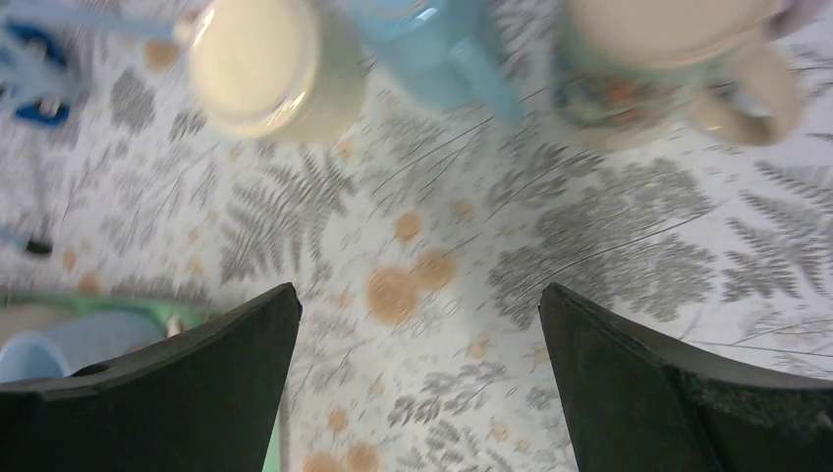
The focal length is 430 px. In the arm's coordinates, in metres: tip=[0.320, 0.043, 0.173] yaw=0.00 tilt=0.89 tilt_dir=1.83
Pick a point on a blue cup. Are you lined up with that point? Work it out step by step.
Blue cup: at (105, 328)
Where the gripper would land if it went straight down: (491, 259)
Error right in the image ≈ -0.320 m
Error up in the image ≈ -0.062 m
Image right, in the arm's axes = (cos(yaw), sin(yaw)) = (cos(0.00), sin(0.00)) = (1.000, 0.000)
Image up, in the arm's axes = (-sin(yaw), cos(yaw)) = (0.000, 1.000)
Move = error right × image right + error up × image up = -0.320 × (1.000, 0.000) + (-0.062) × (0.000, 1.000) = (-0.320, -0.062) m
New position = tip + move = (0.320, 0.043) + (-0.320, -0.062) = (0.000, -0.019) m
Distance to move = √((-0.320)² + (-0.062)²) = 0.326 m
Lined up (within 0.02 m)? 0.326 ≥ 0.02, so no
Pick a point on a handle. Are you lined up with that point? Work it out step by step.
Handle: at (472, 63)
Where the gripper would land if it went straight down: (491, 259)
Error right in the image ≈ 0.002 m
Error up in the image ≈ 0.114 m
Image right, in the arm's axes = (cos(yaw), sin(yaw)) = (cos(0.00), sin(0.00)) = (1.000, 0.000)
Image up, in the arm's axes = (-sin(yaw), cos(yaw)) = (0.000, 1.000)
Move = error right × image right + error up × image up = 0.002 × (1.000, 0.000) + 0.114 × (0.000, 1.000) = (0.002, 0.114) m
New position = tip + move = (0.320, 0.043) + (0.002, 0.114) = (0.322, 0.157) m
Distance to move = √(0.002² + 0.114²) = 0.114 m
Lined up (within 0.02 m)? 0.114 ≥ 0.02, so no
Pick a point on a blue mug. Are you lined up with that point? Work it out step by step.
Blue mug: at (432, 38)
Where the gripper would land if it went straight down: (491, 259)
Error right in the image ≈ -0.015 m
Error up in the image ≈ 0.120 m
Image right, in the arm's axes = (cos(yaw), sin(yaw)) = (cos(0.00), sin(0.00)) = (1.000, 0.000)
Image up, in the arm's axes = (-sin(yaw), cos(yaw)) = (0.000, 1.000)
Move = error right × image right + error up × image up = -0.015 × (1.000, 0.000) + 0.120 × (0.000, 1.000) = (-0.015, 0.120) m
New position = tip + move = (0.320, 0.043) + (-0.015, 0.120) = (0.305, 0.163) m
Distance to move = √((-0.015)² + 0.120²) = 0.121 m
Lined up (within 0.02 m)? 0.121 ≥ 0.02, so no
